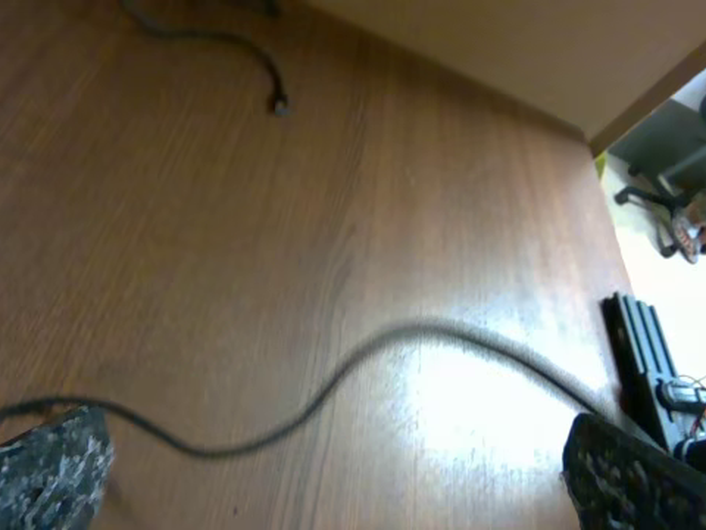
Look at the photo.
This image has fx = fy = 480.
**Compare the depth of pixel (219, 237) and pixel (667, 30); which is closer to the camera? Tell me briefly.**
Closer: pixel (219, 237)

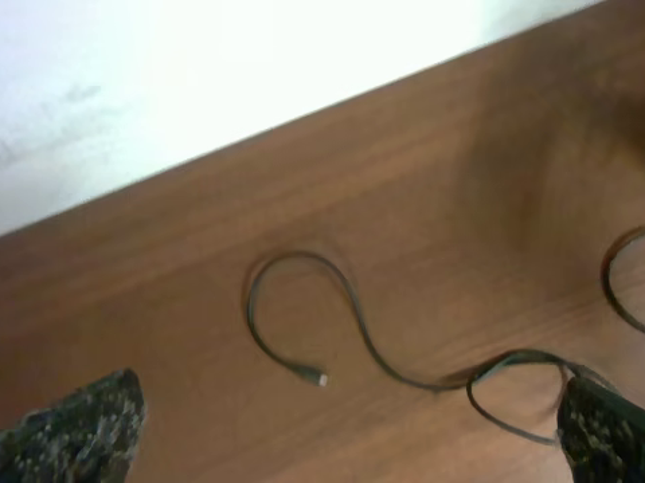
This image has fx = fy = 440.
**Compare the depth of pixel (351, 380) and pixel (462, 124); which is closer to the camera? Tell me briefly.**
Closer: pixel (351, 380)

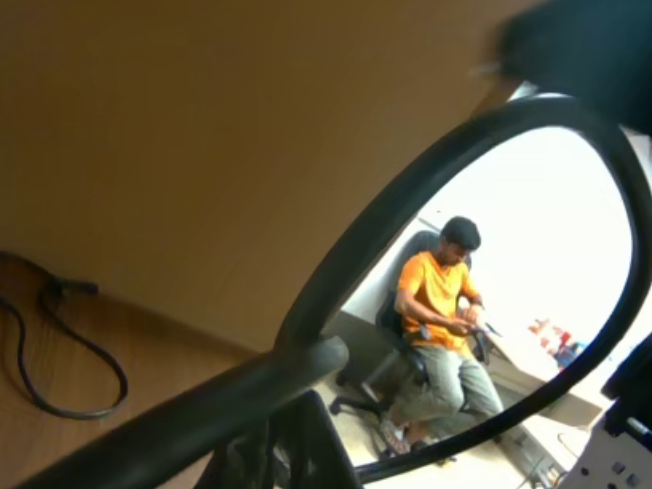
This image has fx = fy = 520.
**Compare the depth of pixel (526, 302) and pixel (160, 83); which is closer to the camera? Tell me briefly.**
Closer: pixel (160, 83)

